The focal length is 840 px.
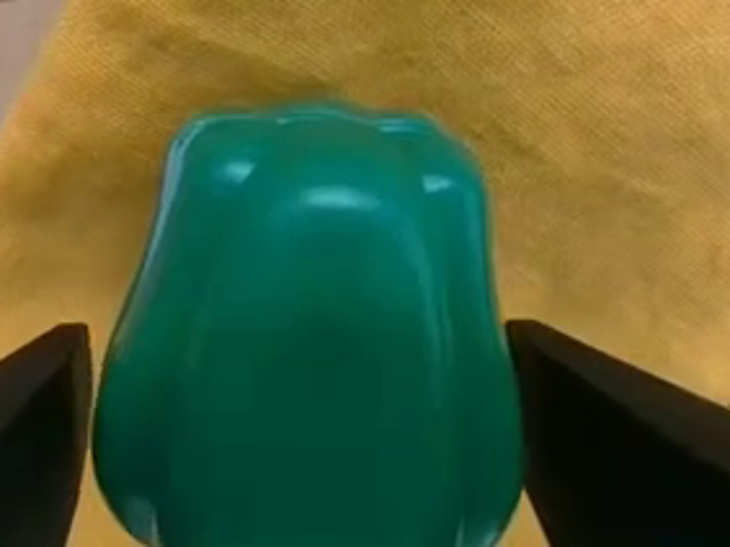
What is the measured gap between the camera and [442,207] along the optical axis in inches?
3.21

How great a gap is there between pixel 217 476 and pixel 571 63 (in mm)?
59

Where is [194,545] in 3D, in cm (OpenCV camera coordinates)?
(-1.7, 2.7, 8.3)

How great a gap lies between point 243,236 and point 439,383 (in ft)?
0.075

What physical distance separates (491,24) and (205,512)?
0.194 ft

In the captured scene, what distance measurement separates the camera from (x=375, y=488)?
0.269 feet

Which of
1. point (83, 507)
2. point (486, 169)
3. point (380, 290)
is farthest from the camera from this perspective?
point (83, 507)

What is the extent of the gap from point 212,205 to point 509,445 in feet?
0.124

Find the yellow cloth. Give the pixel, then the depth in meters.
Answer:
[677,32], 0.097 meters

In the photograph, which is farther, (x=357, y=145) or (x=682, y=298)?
(x=682, y=298)

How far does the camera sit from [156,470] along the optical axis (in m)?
0.084

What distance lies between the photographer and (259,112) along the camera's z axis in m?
0.087

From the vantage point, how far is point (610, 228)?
11.2 cm

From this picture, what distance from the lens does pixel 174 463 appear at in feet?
0.270

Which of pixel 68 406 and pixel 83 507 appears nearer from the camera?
pixel 68 406

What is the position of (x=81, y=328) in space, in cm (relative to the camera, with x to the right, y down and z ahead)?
(-3.6, 0.7, 10.1)

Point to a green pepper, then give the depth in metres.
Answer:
(305, 380), 0.080 metres

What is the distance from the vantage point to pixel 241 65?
0.091 meters

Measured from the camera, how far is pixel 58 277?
4.38 inches
